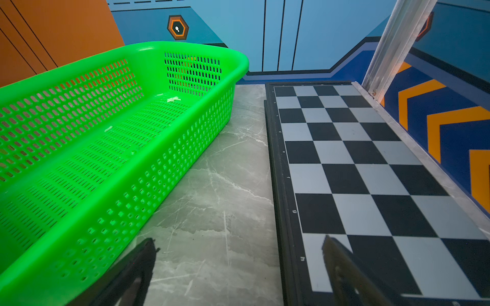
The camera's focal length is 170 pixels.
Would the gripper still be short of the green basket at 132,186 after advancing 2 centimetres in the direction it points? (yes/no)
Yes

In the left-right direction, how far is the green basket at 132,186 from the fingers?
Left: 9.4 centimetres

